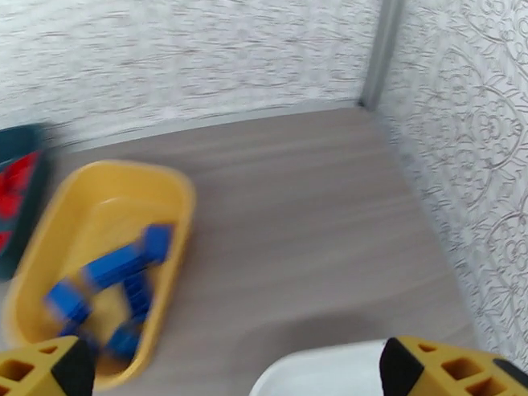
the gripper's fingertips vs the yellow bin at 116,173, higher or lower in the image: Lower.
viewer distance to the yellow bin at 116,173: 16 in.
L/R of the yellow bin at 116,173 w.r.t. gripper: Left.
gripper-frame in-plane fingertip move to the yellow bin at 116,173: 6 in left, 3 in down.
